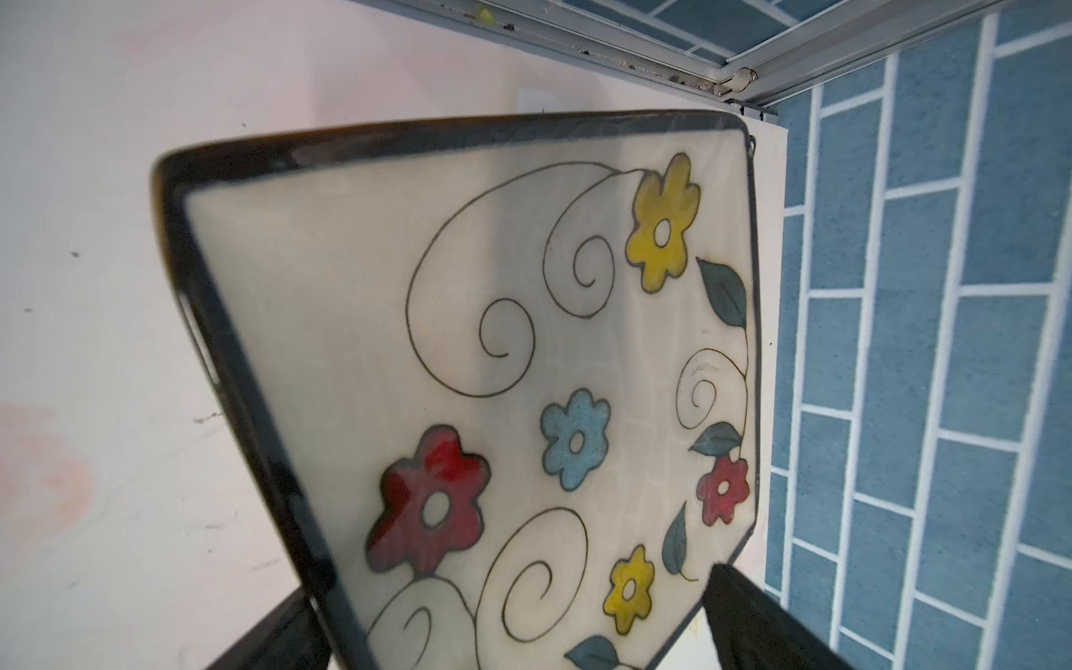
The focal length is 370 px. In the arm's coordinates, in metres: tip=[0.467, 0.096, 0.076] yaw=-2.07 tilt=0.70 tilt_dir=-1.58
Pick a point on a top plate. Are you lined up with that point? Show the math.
Top plate: at (523, 359)
Going straight down, the gripper lands at: (468, 535)
Gap right in the image: about 0.022 m
Gap up in the image: about 0.047 m
Image right, in the arm's axes = (cos(yaw), sin(yaw)) = (cos(-2.07), sin(-2.07)) = (-0.479, -0.878)
Image up, in the arm's axes = (-sin(yaw), cos(yaw)) = (0.878, -0.479)
Move = gap right * image right + gap up * image up = 0.022 * (-0.479, -0.878) + 0.047 * (0.878, -0.479) = (0.031, -0.042) m
Target = tip + move = (0.467, 0.096) + (0.031, -0.042) = (0.498, 0.054) m
Length of the move = sqrt(0.031^2 + (-0.042)^2) = 0.052 m
Lined up (within 0.02 m)? 0.052 >= 0.02, so no
